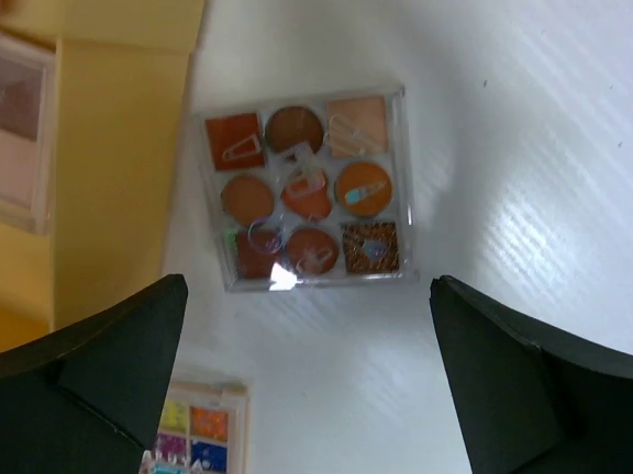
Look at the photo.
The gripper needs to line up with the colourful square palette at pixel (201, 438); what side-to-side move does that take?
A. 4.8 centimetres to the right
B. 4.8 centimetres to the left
B. 4.8 centimetres to the left
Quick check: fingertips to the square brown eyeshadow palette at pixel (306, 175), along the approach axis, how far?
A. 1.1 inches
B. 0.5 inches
A. 1.1 inches
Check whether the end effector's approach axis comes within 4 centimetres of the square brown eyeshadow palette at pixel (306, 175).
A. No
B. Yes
B. Yes
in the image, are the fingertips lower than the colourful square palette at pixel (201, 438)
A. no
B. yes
A. no
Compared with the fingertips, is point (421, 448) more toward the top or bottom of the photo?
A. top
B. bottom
B. bottom
